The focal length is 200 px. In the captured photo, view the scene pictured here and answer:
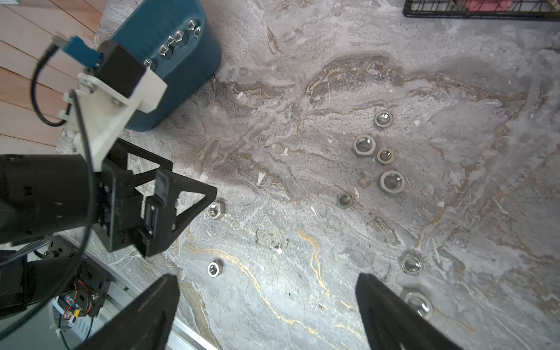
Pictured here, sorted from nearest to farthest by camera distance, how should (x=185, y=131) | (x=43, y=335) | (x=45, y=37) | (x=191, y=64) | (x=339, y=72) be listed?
(x=339, y=72), (x=191, y=64), (x=185, y=131), (x=43, y=335), (x=45, y=37)

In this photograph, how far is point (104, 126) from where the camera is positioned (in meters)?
0.15

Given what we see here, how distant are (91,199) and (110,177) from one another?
0.02 metres

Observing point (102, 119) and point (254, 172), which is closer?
point (102, 119)

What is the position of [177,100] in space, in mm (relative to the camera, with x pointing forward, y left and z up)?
(343, 160, 118)

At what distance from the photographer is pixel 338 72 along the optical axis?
0.27m

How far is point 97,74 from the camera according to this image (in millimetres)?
139

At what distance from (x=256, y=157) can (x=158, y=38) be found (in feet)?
1.04

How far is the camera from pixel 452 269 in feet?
0.64

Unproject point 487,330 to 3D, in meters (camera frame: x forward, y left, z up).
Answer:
(0.181, -0.202, -0.135)

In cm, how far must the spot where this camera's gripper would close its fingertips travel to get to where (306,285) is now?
17.0

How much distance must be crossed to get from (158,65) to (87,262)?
37.6 cm

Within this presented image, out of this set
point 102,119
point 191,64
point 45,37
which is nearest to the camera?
point 102,119

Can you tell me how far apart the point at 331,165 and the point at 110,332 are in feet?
0.77

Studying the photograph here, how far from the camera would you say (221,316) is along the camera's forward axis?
0.27m

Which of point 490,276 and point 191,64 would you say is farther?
point 191,64

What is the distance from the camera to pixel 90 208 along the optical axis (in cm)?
14.9

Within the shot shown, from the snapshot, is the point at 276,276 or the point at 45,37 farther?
the point at 45,37

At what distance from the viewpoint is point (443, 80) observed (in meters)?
0.22

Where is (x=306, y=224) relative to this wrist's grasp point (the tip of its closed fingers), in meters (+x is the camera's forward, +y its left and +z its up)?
(0.154, -0.048, -0.011)

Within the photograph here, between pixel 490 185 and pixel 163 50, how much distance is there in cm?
53.2

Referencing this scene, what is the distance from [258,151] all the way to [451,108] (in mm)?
232

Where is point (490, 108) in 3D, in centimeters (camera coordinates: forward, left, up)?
(20.3, -23.1, 6.2)

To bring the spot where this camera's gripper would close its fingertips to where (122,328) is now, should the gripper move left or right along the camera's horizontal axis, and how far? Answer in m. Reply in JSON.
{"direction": "left", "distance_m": 0.047}

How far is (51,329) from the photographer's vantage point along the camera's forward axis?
0.38 meters

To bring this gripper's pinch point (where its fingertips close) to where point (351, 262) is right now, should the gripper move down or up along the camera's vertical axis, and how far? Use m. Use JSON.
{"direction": "down", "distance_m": 0.046}

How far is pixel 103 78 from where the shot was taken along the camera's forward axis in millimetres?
141
